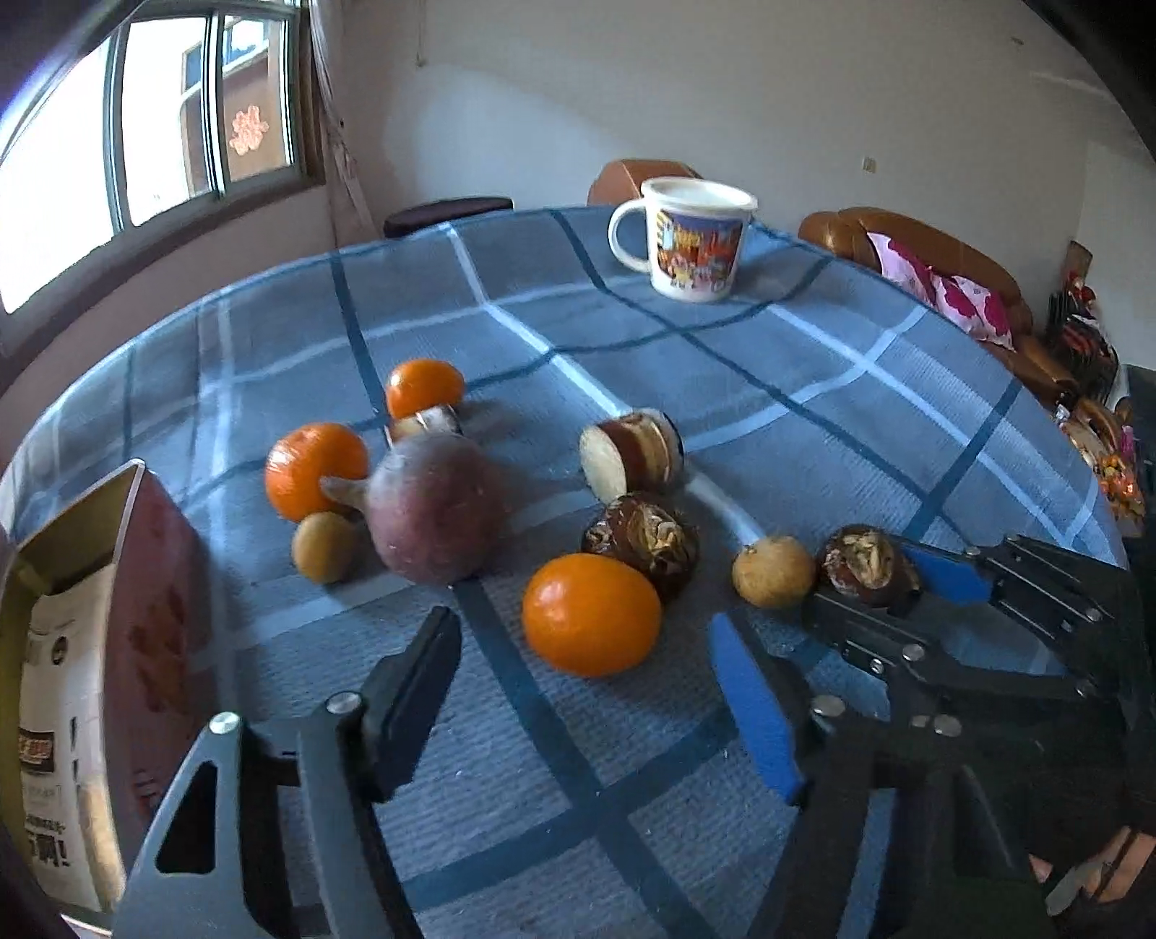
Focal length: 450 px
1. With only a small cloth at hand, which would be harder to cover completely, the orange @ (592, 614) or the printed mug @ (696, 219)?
the printed mug
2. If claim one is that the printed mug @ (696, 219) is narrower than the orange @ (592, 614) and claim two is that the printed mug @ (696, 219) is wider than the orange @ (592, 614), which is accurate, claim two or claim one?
claim two
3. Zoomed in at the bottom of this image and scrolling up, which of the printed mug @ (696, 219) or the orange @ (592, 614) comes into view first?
the orange
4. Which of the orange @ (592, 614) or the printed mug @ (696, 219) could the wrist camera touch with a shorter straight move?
the orange
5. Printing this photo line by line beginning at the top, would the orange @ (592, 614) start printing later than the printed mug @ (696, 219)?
yes
